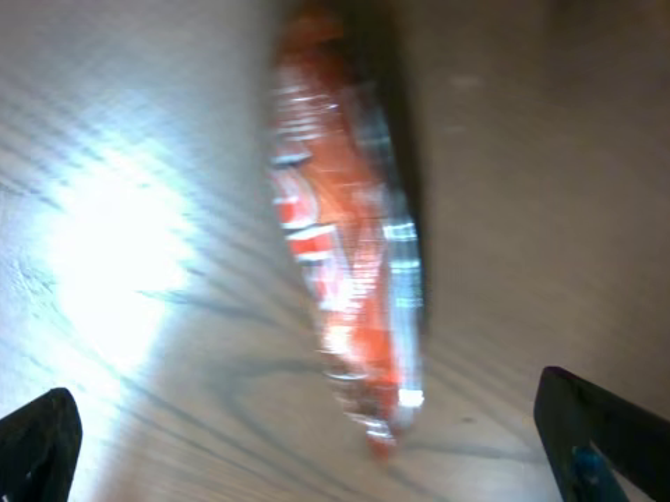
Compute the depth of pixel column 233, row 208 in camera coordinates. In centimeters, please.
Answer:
about 18.3 cm
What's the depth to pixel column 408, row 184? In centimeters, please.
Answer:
about 18.8 cm
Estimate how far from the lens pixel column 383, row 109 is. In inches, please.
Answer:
about 6.8 in
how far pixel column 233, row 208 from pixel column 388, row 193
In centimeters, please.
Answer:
about 6.4 cm
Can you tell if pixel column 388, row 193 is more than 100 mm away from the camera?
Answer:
yes
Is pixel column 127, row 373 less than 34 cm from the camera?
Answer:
yes
